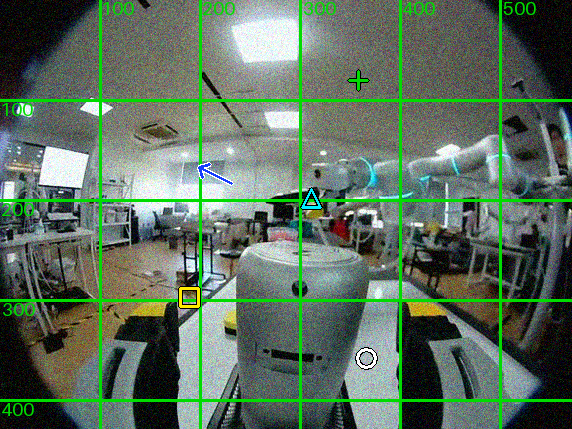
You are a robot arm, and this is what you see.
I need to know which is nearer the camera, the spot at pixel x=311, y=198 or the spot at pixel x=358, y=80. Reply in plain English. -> That's the spot at pixel x=311, y=198.
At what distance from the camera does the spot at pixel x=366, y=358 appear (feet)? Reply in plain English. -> 0.7 ft from the camera.
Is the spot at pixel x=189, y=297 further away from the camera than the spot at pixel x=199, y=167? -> No
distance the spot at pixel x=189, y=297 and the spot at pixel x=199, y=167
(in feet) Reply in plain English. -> I get 13.0 ft.
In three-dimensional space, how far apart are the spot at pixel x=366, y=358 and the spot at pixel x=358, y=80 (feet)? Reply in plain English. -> Just about 8.4 ft.
